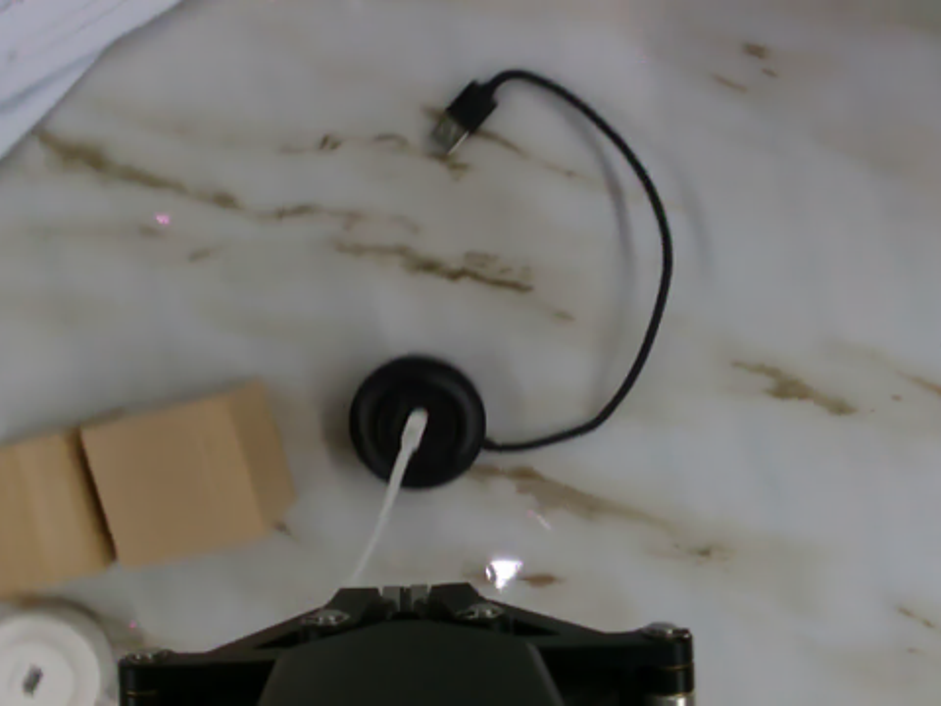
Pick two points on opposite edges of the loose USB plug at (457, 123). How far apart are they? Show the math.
Actual span ≈ 3.1 cm
Edge pixels: (439, 145), (487, 88)
Span in pixels = √((487 - 439)² + (145 - 88)²) = 75 px
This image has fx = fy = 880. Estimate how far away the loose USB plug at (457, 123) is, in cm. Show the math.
Distance = focal length × actual span / span in pixels = 880 × 3.1 / 75 = 36.4 cm
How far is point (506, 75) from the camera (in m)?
0.38
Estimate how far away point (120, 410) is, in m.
0.40
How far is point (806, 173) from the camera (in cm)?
37.6
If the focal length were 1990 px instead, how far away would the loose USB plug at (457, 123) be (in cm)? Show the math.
Distance = focal length × actual span / span in pixels = 1990 × 3.1 / 75 = 82.3 cm
